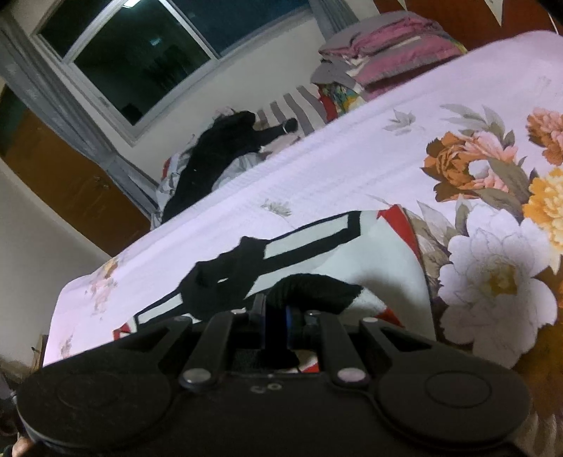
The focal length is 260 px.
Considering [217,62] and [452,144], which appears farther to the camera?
[217,62]

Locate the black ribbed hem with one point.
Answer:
[317, 285]

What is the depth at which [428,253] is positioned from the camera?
8.47 inches

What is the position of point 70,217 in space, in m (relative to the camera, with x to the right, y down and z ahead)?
(-2.011, -0.217, 1.977)

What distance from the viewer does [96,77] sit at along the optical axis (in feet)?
4.239

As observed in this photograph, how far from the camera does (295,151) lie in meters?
0.431

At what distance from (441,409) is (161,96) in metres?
2.011

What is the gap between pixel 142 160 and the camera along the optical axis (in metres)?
1.755

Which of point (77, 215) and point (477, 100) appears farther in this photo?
point (77, 215)

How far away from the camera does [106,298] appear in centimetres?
53.8

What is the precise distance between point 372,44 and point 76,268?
2.846m

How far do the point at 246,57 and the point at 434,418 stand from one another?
1803 millimetres

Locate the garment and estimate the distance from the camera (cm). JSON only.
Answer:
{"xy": [218, 281], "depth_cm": 34.4}

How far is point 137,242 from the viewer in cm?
60.8

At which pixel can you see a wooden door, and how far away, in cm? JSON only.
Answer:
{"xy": [70, 186], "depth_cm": 175.3}

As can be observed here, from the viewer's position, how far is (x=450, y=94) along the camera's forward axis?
29.3 centimetres

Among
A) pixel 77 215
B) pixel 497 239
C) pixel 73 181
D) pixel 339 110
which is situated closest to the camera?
pixel 497 239

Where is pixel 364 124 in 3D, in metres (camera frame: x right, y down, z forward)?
(0.140, -0.182, 0.369)

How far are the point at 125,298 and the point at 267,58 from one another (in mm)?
1594

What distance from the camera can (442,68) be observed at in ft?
1.083
